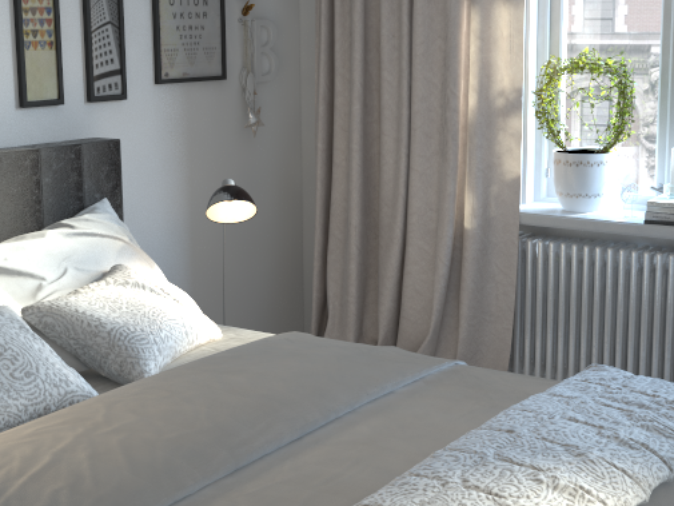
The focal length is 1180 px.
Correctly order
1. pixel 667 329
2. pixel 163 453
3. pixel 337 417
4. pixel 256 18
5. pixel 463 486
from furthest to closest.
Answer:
pixel 256 18
pixel 667 329
pixel 337 417
pixel 163 453
pixel 463 486

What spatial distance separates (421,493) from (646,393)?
80 centimetres

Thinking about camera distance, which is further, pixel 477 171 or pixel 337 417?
pixel 477 171

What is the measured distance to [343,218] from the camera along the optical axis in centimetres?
444

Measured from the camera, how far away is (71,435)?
238cm

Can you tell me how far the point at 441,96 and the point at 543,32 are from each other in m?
0.45

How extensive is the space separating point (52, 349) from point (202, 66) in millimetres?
1638

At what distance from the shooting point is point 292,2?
4708 mm

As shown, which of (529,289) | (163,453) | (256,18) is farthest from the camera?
(256,18)

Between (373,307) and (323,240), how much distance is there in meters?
0.31

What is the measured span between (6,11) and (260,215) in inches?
56.3

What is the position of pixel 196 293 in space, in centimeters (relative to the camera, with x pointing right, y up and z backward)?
(-52, -15, -441)

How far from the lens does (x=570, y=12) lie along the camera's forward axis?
4.22 meters

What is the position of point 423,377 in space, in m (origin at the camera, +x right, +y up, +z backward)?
(0.22, -0.31, -2.96)

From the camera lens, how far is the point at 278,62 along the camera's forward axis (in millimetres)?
4634

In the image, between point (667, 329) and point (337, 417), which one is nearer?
point (337, 417)

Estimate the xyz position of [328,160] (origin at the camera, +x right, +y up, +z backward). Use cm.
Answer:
(-3, 35, -447)

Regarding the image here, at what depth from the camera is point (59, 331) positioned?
2.94m

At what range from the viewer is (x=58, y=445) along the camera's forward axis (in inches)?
92.1

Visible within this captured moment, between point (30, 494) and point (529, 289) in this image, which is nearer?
point (30, 494)

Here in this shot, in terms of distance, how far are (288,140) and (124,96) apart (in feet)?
3.14

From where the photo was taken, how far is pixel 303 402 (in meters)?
2.60

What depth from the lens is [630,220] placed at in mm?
3932
